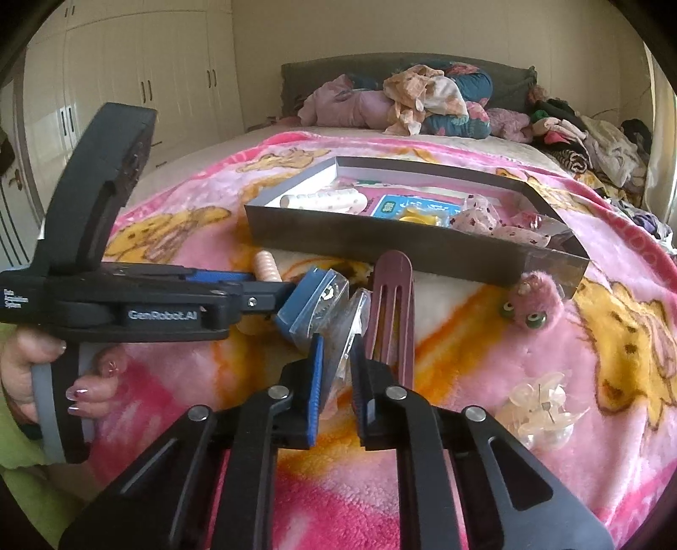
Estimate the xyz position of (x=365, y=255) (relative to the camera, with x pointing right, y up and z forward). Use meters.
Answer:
(0.023, 0.017, 0.202)

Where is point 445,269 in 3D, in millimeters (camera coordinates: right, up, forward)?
(81, 6, 182)

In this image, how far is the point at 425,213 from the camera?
0.768 feet

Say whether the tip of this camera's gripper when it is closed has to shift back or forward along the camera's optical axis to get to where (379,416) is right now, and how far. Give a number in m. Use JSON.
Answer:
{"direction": "back", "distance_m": 0.058}

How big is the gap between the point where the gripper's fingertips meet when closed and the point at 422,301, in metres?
0.072

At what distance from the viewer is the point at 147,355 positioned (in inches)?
5.74

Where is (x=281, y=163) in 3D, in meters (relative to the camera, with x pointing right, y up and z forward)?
(-0.122, 0.250, 0.525)

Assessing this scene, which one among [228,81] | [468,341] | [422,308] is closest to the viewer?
[468,341]

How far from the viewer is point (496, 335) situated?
0.451 ft

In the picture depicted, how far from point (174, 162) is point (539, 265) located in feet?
4.552

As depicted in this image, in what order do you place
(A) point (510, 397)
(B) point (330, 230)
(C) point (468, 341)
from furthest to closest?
(B) point (330, 230) > (C) point (468, 341) > (A) point (510, 397)

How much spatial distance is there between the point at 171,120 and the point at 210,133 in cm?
51.6

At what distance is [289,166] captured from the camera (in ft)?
1.634

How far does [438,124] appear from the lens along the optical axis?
3.133ft

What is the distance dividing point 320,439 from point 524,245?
0.172m

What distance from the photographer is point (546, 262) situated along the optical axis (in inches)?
5.56

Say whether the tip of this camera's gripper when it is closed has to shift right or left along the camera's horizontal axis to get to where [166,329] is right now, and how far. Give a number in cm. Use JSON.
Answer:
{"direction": "left", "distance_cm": 6.4}

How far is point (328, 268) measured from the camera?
0.650 feet

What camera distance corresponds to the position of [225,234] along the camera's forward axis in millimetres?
264

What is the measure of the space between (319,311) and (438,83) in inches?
49.44

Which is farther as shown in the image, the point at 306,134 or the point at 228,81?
the point at 228,81

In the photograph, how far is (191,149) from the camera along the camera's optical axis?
2.034m

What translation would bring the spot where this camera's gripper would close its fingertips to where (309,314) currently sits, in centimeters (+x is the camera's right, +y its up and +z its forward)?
(-1.5, 1.7, 0.4)

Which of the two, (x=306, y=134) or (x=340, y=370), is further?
(x=306, y=134)

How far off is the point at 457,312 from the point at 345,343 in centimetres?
8.7

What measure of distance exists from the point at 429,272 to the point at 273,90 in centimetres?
280.5
